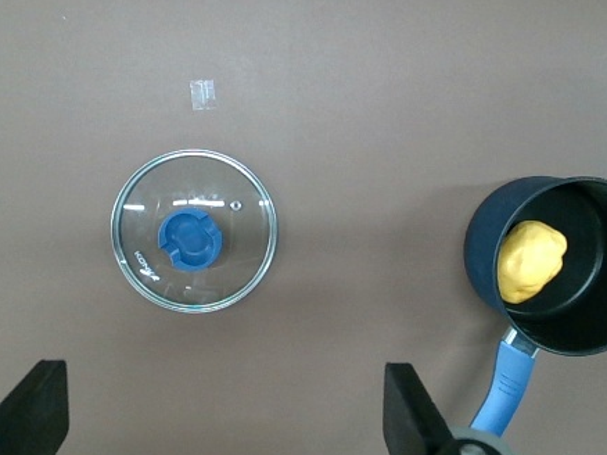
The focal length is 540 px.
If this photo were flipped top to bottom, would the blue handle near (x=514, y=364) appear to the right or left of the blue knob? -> right
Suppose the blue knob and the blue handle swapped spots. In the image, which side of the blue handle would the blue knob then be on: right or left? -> right
